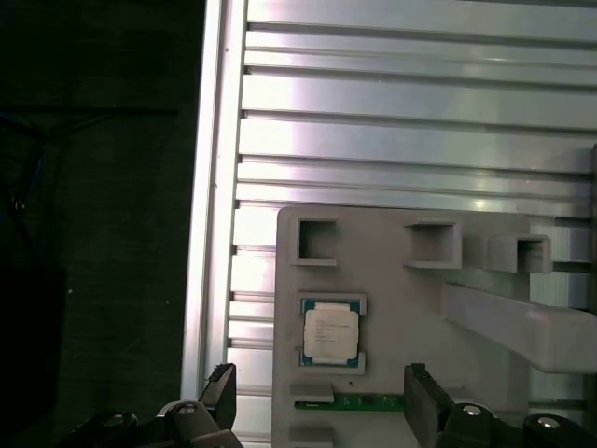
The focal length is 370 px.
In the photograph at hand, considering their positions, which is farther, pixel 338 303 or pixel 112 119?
pixel 112 119

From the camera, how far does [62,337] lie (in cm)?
114.5

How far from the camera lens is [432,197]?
32.2 cm

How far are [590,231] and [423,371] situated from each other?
283 mm

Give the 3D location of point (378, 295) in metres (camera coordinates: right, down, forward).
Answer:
(0.068, 0.056, 0.313)

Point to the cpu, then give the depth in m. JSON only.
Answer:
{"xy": [331, 332], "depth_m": 0.296}

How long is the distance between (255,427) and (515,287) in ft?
0.832

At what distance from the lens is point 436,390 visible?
0.121 m

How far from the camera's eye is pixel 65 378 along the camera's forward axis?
3.737 feet

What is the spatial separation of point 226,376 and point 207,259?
0.195 meters

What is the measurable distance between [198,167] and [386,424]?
27.1 centimetres

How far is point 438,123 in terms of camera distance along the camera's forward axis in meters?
0.325

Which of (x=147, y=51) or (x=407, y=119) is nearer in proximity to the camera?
(x=407, y=119)

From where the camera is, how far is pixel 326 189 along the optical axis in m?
0.323

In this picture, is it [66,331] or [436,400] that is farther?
[66,331]

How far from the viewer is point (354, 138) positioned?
324mm

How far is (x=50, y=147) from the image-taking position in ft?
3.840

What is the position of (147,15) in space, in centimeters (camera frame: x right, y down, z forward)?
(-48.2, -68.9, 117.9)
